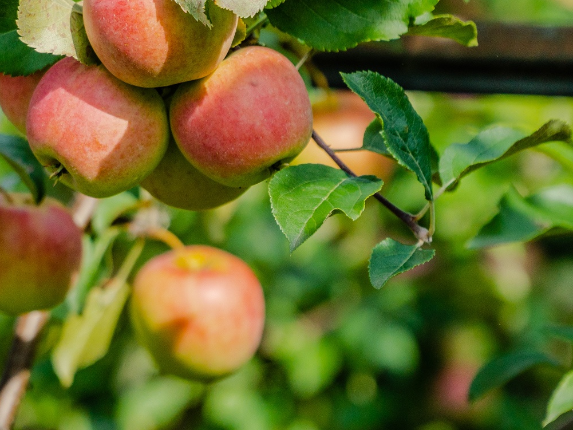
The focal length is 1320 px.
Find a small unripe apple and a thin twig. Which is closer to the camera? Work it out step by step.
Small unripe apple: at (149, 22), depth ≈ 57.5 cm
Thin twig: at (378, 196), depth ≈ 64.8 cm
Compare the depths: 57.5 < 64.8
Closer to the camera: small unripe apple
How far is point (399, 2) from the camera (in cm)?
65.3
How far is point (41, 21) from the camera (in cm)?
60.6
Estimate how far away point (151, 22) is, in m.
0.575
